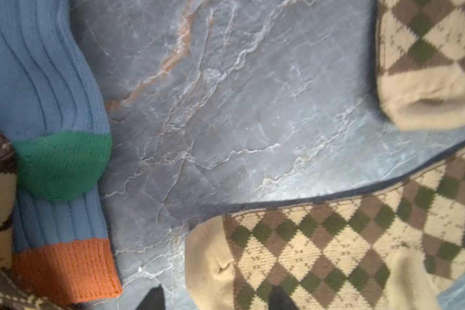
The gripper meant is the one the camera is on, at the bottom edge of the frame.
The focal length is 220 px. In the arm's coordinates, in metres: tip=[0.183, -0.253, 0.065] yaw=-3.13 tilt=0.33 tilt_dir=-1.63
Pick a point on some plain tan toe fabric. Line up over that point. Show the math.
Plain tan toe fabric: at (210, 262)
Spot straight below the gripper: (210, 249)
Error right in the picture ≈ 0.000 m
Error up in the picture ≈ -0.008 m
Picture right, in the arm's axes = (cos(yaw), sin(yaw)) = (cos(-3.13), sin(-3.13)) = (-1.000, -0.012)
Picture up, in the arm's axes = (-sin(yaw), cos(yaw)) = (0.012, -1.000)
Move = error right * picture right + error up * picture up = 0.000 * (-1.000, -0.012) + (-0.008) * (0.012, -1.000) = (0.000, 0.008) m
Goal = tip + move = (0.183, -0.253) + (0.000, 0.008) = (0.183, -0.245) m
Length of the move = sqrt(0.000^2 + 0.008^2) = 0.008 m
Lined up to begin with (within 0.02 m)? 0.008 < 0.02, so yes
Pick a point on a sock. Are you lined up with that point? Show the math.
Sock: at (443, 26)
Spot straight below the gripper: (210, 249)
Error right in the picture ≈ 0.132 m
Error up in the picture ≈ 0.124 m
Picture right, in the arm's axes = (cos(yaw), sin(yaw)) = (cos(-3.13), sin(-3.13)) = (-1.000, -0.012)
Picture up, in the arm's axes = (-sin(yaw), cos(yaw)) = (0.012, -1.000)
Move = error right * picture right + error up * picture up = 0.132 * (-1.000, -0.012) + 0.124 * (0.012, -1.000) = (-0.131, -0.126) m
Goal = tip + move = (0.183, -0.253) + (-0.131, -0.126) = (0.052, -0.379) m
Length of the move = sqrt((-0.131)^2 + (-0.126)^2) = 0.182 m
Lined up (within 0.02 m)? 0.182 >= 0.02, so no
